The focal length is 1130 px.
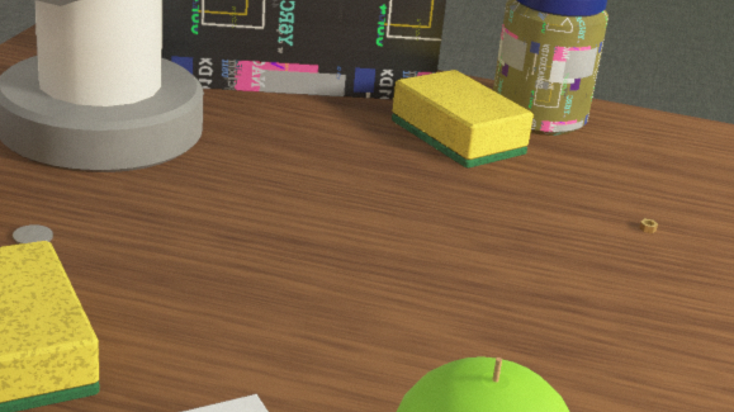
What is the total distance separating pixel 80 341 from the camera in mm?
513

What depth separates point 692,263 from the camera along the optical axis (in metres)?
0.689

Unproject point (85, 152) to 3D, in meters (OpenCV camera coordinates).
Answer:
(-0.174, -0.033, 0.712)

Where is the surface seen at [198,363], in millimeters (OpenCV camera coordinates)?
(-82, 77, 557)

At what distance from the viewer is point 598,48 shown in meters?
0.821

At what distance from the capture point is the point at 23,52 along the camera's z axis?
2.912 feet

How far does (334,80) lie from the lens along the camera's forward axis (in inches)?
33.96

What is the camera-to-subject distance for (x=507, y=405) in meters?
0.432

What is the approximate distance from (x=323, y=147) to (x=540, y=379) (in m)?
0.364

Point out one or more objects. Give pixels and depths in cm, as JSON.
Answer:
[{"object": "jar", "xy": [552, 47], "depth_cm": 80.4}, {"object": "sponge", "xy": [9, 331], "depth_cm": 51.4}]

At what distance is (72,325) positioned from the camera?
20.58 inches

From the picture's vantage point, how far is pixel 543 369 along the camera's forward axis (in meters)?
0.576
